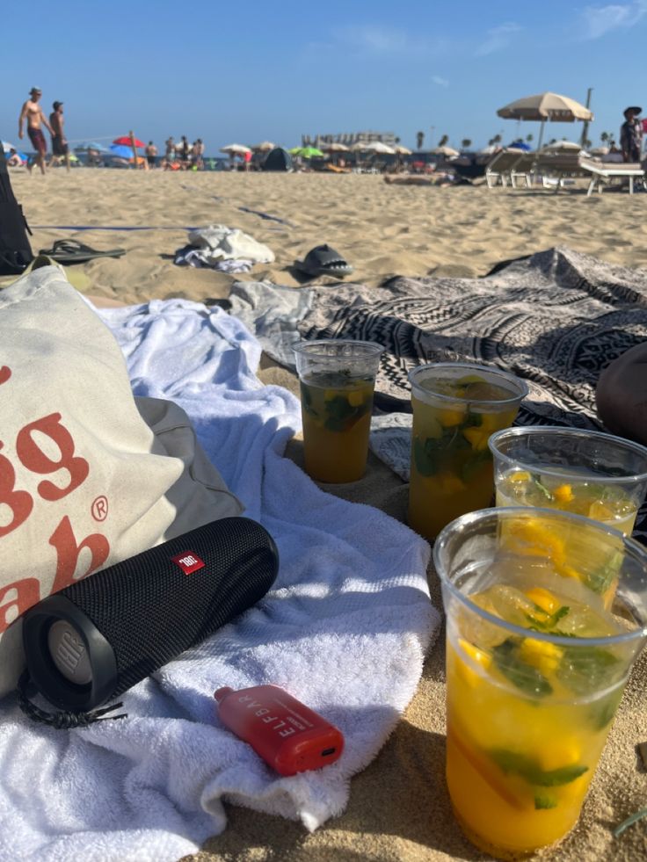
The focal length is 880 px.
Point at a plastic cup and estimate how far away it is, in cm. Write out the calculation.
Pixel: (456, 439)
Opposite edges: (430, 538), (474, 365)
Size in pixels = √((474 - 430)² + (538 - 365)²) = 179 px
Physical size ≈ 12.7 cm
Distance from the camera = focal length · physical size / size in pixels = 880 · 12.7 / 179 = 62.4 cm
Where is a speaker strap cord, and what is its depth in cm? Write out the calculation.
Pixel: (60, 716)
Opposite edges: (18, 699), (125, 717)
Size in pixels = √((125 - 18)² + (717 - 699)²) = 109 px
Physical size ≈ 6.4 cm
Distance from the camera = focal length · physical size / size in pixels = 880 · 6.4 / 109 = 51.7 cm
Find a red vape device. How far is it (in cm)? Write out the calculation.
Pixel: (279, 728)
Opposite edges: (214, 693), (338, 758)
Size in pixels = √((338 - 214)² + (758 - 693)²) = 140 px
Physical size ≈ 7.8 cm
Distance from the camera = focal length · physical size / size in pixels = 880 · 7.8 / 140 = 49.0 cm
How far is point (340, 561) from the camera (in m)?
0.615
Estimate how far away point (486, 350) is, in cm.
91.0
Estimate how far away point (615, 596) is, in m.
0.479
